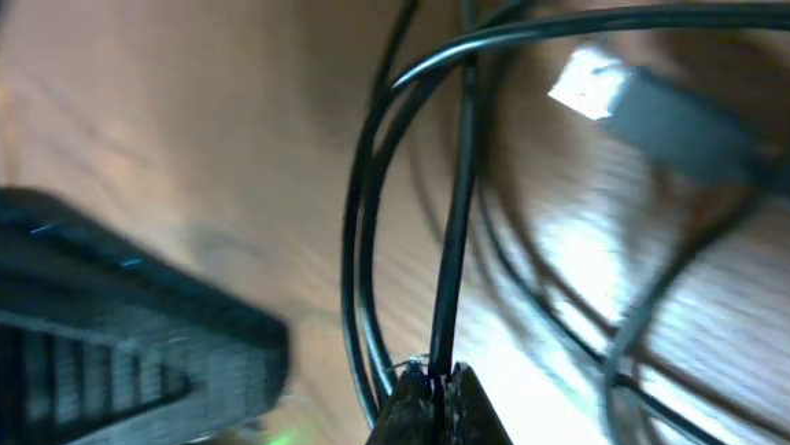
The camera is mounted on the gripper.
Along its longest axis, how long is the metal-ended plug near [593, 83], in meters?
0.053 meters or so.
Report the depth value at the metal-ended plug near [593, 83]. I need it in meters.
Roughly 0.125 meters from the viewpoint.
